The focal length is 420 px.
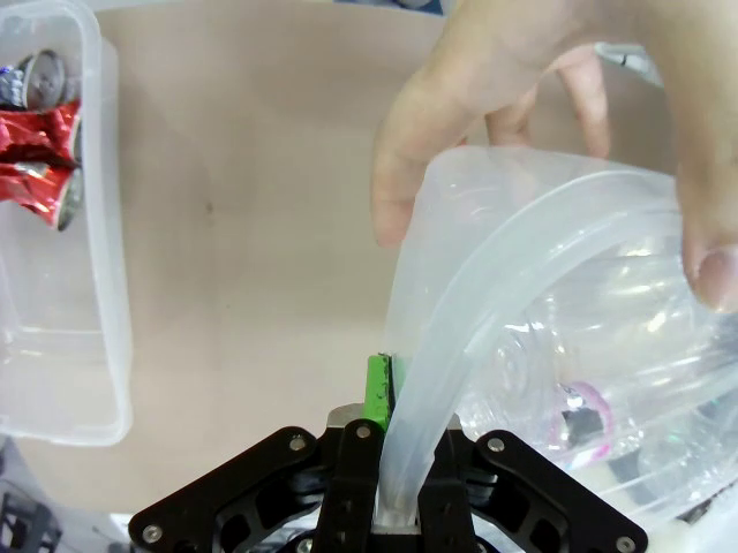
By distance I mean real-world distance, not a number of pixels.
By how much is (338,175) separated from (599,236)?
272mm

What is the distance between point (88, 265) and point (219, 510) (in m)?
0.33

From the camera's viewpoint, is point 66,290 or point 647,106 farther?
point 647,106

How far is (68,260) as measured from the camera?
0.31m

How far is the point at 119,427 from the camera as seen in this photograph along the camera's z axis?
0.909 ft

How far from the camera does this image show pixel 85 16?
164 millimetres

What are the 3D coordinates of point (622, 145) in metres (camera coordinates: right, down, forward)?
(0.270, -0.146, 0.374)

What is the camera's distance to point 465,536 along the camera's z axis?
73mm

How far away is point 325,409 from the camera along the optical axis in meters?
0.43

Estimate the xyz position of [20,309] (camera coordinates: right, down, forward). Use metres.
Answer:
(-0.345, 0.026, 0.311)

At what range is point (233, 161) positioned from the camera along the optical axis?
0.31m

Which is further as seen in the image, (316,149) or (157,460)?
(157,460)

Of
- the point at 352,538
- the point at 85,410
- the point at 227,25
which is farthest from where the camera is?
the point at 85,410

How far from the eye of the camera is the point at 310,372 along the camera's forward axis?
0.41 meters

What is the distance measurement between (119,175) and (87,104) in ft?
0.37

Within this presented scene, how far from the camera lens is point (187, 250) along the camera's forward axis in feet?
1.08

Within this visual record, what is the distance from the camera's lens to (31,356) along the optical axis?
0.33m

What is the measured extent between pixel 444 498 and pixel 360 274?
296 mm

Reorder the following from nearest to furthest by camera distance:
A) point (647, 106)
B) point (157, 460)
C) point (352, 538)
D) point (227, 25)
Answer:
point (352, 538) → point (227, 25) → point (647, 106) → point (157, 460)

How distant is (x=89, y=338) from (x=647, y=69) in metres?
0.65

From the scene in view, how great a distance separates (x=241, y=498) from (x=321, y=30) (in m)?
0.31

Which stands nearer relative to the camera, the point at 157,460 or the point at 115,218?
the point at 115,218

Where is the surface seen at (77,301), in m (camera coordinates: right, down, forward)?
(-0.271, 0.017, 0.324)
